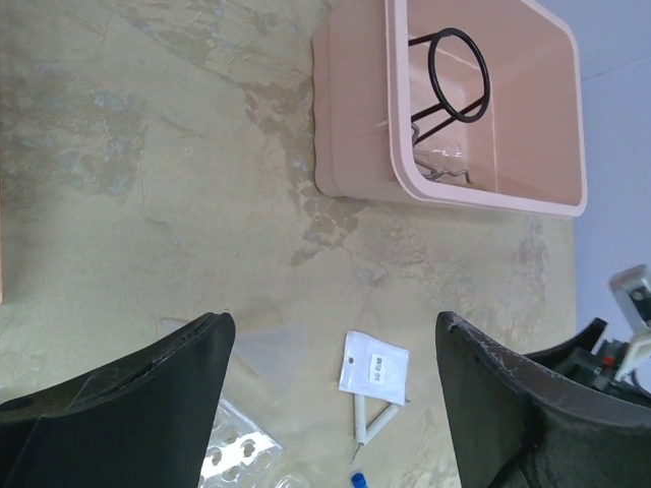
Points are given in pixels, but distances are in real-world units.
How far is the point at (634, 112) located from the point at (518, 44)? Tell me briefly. Close to 37.1 centimetres.
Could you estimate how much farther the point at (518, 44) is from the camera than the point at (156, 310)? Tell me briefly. Around 14.3 centimetres, I think.
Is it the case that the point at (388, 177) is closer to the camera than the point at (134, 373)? No
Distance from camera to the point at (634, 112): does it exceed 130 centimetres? No
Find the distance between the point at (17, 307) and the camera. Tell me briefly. Depth: 29.0 centimetres.
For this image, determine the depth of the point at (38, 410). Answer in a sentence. It's about 7.0 centimetres away.
